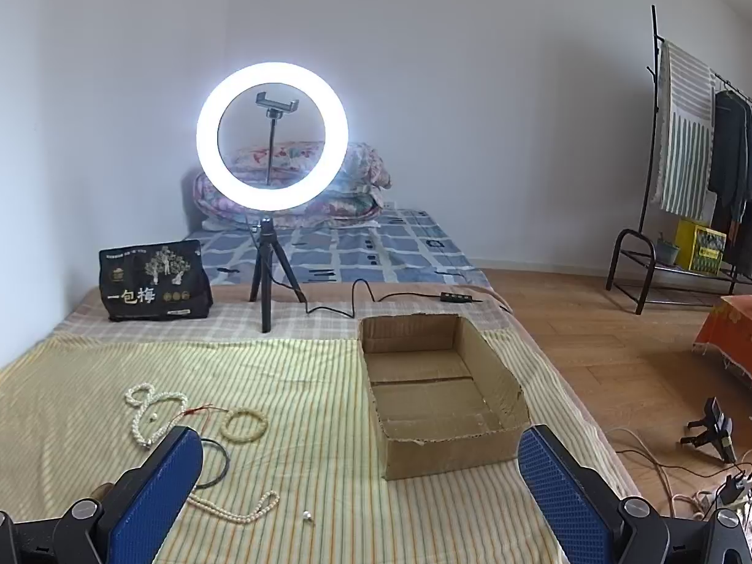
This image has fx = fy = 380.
Prompt: If the photo were flipped vertically, which side would the clothes rack seen at (x=645, y=261) be on, left or right?
Response: Right

Prompt: After a pan to centre the clothes rack seen at (x=645, y=261) that goes twice as far as needed, on which side of centre does the clothes rack seen at (x=645, y=261) end up, left or right?
Response: Left

